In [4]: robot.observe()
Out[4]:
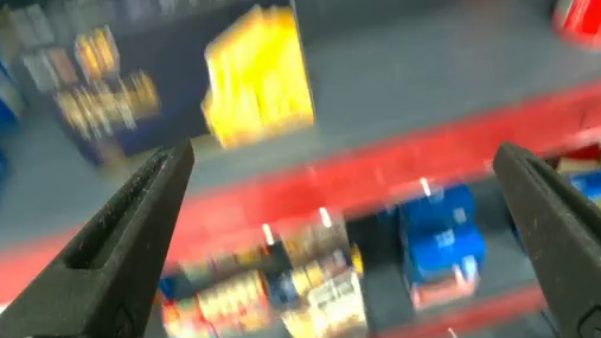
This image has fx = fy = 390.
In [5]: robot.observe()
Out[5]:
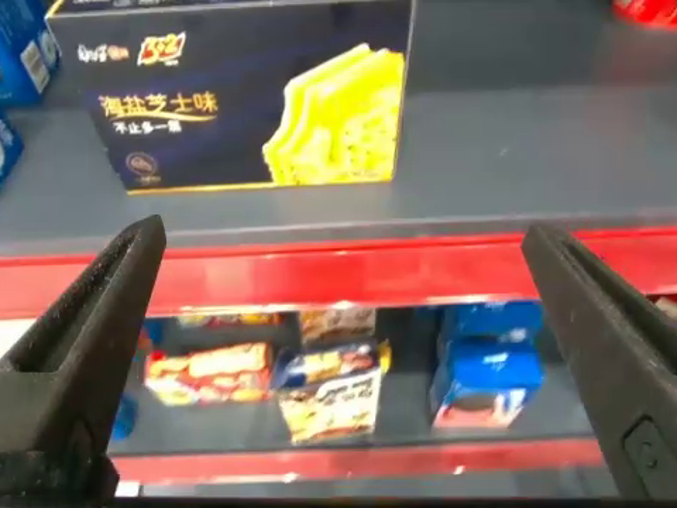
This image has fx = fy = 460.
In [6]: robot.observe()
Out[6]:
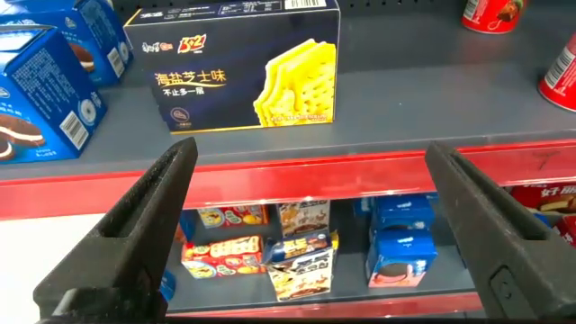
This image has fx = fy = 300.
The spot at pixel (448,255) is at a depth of 599 mm.
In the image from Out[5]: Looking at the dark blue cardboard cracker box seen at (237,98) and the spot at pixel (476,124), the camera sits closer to the dark blue cardboard cracker box seen at (237,98).
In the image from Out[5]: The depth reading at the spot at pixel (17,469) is 60 mm.
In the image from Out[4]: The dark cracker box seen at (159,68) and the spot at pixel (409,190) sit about 187 mm from each other.
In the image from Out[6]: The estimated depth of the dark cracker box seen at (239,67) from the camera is 244 mm.
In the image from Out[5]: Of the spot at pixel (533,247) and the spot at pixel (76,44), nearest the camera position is the spot at pixel (533,247).
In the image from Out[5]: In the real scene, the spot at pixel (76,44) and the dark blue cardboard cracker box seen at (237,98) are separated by 76 mm, point to point.
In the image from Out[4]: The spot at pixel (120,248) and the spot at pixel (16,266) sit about 233 mm from each other.
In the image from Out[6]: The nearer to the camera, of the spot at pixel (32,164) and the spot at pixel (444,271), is the spot at pixel (32,164).
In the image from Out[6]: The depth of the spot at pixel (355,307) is 563 mm.
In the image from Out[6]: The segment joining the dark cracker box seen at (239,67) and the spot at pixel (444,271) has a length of 565 mm.
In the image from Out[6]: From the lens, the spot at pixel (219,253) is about 553 mm away.
